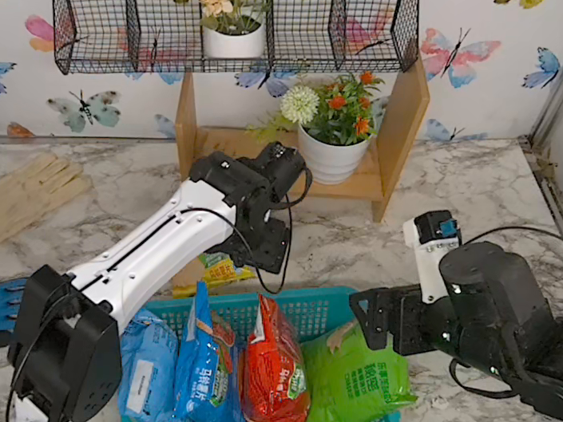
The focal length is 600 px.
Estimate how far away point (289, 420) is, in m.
0.772
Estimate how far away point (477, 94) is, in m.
1.146
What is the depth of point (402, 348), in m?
0.616
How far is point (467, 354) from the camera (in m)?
0.562
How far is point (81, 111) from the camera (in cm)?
121.4
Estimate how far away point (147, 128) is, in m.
1.220
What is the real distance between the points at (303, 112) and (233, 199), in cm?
40.3
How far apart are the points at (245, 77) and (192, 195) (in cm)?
58.9
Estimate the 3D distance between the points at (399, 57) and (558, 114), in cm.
42.8
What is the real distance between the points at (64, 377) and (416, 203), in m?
0.810
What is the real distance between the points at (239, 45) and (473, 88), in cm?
49.7
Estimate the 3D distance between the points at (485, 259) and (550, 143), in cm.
86.1
